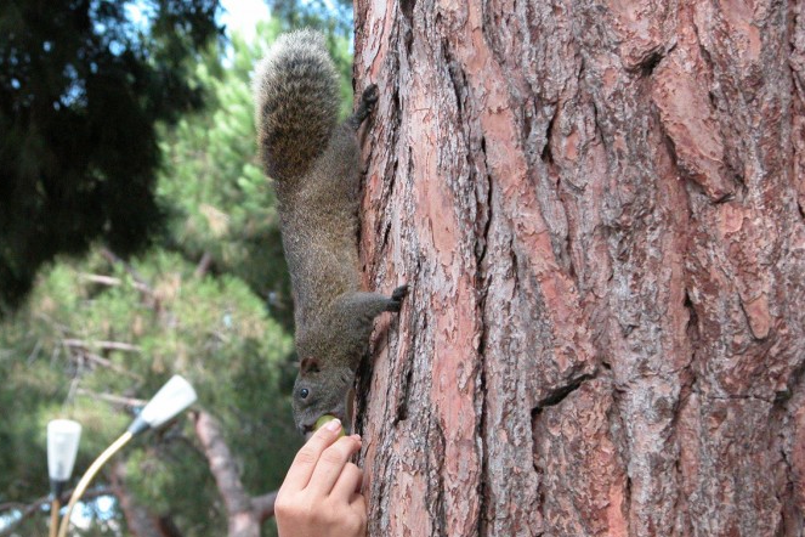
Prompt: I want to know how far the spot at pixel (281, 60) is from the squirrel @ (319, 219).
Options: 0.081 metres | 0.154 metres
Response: 0.154 metres

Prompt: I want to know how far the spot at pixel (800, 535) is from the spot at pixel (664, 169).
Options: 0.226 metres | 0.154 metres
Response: 0.226 metres

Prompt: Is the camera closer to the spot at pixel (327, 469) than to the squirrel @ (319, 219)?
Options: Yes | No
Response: Yes

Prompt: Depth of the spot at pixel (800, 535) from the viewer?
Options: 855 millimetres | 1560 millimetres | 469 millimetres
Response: 855 millimetres

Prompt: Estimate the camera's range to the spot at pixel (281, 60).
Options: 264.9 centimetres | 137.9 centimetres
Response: 137.9 centimetres

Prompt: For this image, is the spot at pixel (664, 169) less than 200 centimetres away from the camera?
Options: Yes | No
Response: Yes

